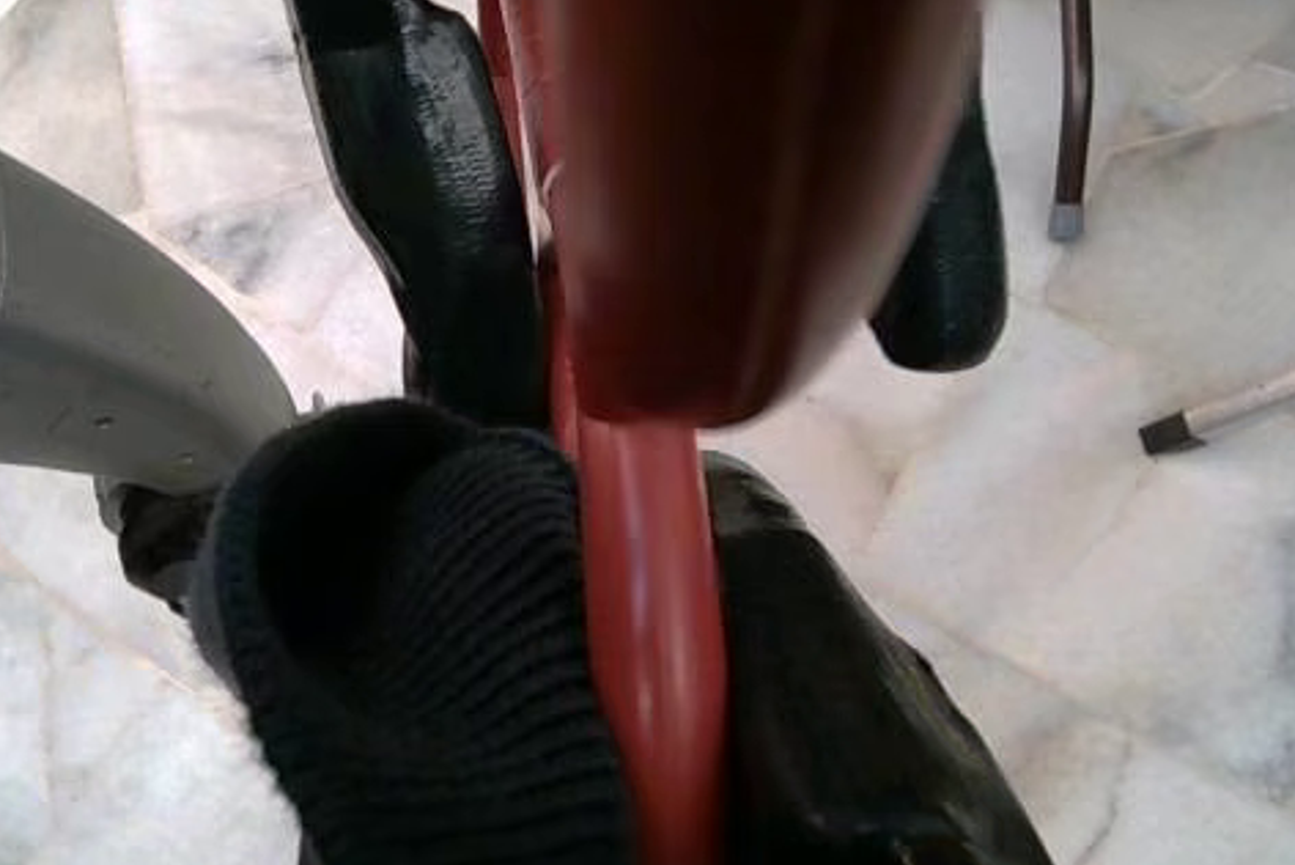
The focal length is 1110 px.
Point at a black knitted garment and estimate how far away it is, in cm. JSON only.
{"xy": [390, 569], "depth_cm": 6.7}
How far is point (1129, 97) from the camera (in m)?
0.96
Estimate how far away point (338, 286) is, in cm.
97.1
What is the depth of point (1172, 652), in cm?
75.8
